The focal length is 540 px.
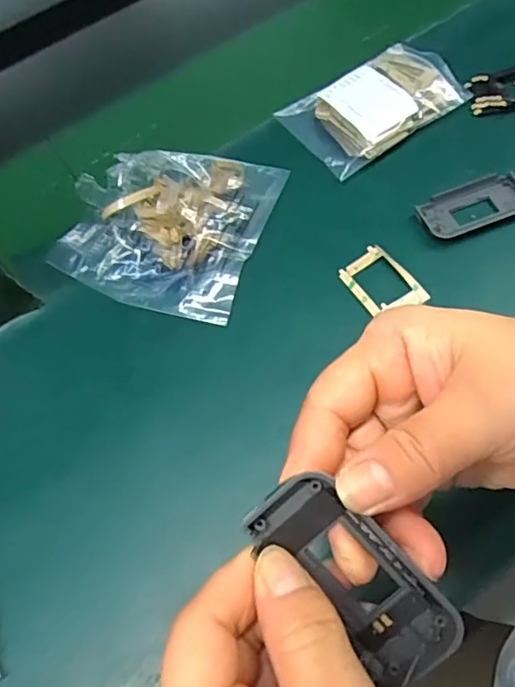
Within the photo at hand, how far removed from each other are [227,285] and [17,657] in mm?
244

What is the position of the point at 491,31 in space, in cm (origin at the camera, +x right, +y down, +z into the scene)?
(21.0, -28.0, 48.3)

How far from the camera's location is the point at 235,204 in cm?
40.2

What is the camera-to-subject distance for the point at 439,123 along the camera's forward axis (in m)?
0.423

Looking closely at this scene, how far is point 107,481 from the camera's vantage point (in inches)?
12.68

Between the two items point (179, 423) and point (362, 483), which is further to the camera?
point (179, 423)

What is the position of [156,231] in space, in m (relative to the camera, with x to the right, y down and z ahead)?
(-0.073, -0.081, 0.388)

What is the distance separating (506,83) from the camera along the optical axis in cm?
43.5

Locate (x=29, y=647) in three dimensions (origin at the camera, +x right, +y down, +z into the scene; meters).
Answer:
(-0.122, 0.163, 0.289)

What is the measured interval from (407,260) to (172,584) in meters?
0.253

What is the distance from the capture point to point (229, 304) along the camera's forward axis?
361 mm

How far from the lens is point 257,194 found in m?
0.412

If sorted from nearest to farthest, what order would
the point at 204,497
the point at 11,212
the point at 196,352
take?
the point at 204,497 < the point at 196,352 < the point at 11,212

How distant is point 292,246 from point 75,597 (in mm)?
260

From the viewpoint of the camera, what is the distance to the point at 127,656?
283mm

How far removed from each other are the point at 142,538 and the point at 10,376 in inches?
5.81

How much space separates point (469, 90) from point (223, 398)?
12.72 inches

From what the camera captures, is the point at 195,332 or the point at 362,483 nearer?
the point at 362,483

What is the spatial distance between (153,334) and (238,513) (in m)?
0.129

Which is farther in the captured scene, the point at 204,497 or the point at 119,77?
the point at 119,77

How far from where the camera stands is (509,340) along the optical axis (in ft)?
0.591

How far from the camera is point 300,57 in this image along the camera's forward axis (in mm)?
529

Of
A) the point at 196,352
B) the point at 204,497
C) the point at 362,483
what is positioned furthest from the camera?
the point at 196,352
